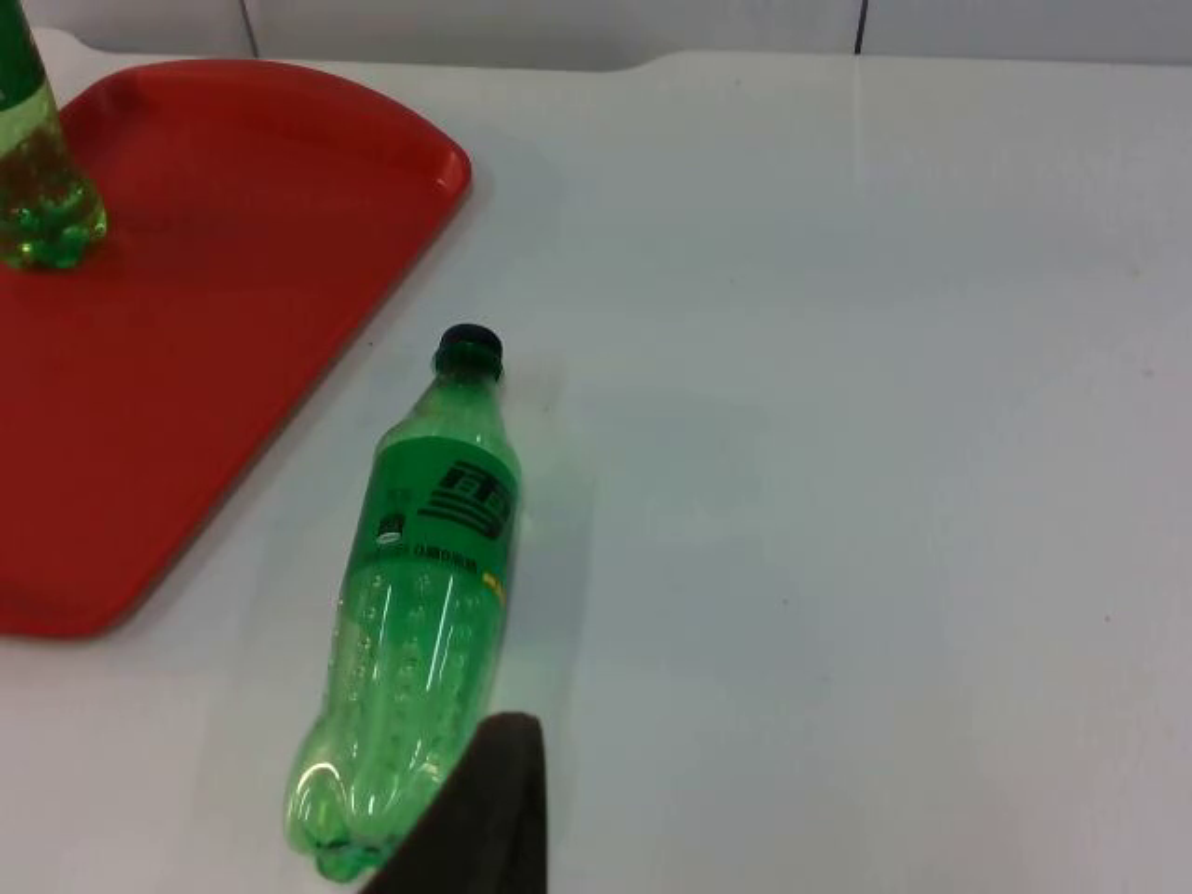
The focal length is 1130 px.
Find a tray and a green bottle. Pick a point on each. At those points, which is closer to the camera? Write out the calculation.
Tray: pixel (274, 194), depth ~ 64.0 cm
Green bottle: pixel (419, 619), depth ~ 39.4 cm
Comparison: 39.4 < 64.0
Closer: green bottle
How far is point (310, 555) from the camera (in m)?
0.48
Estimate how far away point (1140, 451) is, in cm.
50.6
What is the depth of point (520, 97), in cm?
70.3
